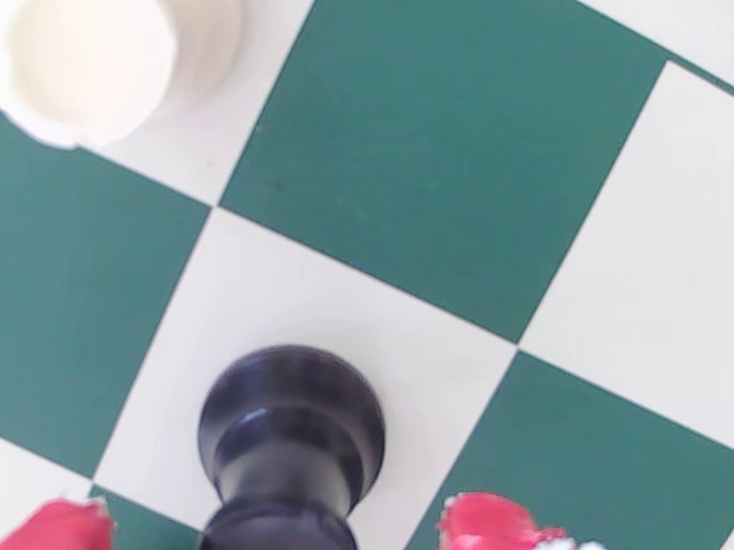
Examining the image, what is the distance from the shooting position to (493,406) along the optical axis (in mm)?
144

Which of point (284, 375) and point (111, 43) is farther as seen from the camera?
point (284, 375)

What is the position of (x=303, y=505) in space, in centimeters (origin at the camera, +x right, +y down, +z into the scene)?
(-0.6, 2.1, 11.3)

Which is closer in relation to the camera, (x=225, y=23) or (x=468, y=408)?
(x=225, y=23)

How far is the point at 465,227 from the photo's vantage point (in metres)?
0.137

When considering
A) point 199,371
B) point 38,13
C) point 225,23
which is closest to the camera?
point 38,13

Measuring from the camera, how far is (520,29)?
0.131 meters

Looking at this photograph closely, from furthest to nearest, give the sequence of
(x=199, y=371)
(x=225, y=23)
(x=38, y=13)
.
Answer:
(x=199, y=371) → (x=225, y=23) → (x=38, y=13)

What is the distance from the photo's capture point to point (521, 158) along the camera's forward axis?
0.443 ft

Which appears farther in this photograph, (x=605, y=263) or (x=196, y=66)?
(x=605, y=263)

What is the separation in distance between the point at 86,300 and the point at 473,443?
0.157 ft

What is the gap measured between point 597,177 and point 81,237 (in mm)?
58

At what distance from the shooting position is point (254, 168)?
13.5 cm

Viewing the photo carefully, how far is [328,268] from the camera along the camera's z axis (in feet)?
0.455

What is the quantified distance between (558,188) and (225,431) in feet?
0.147

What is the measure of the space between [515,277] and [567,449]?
2.3 centimetres

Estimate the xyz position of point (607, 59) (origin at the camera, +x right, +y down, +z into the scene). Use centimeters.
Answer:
(2.6, -2.3, 13.2)

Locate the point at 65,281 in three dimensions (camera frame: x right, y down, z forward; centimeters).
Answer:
(-3.4, 0.1, 13.9)

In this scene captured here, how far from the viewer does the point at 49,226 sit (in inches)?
5.40

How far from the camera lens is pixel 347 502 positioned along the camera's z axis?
0.127 meters

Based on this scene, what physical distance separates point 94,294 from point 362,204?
32 mm

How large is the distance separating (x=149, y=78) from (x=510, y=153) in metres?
0.048

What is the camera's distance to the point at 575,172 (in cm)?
13.5
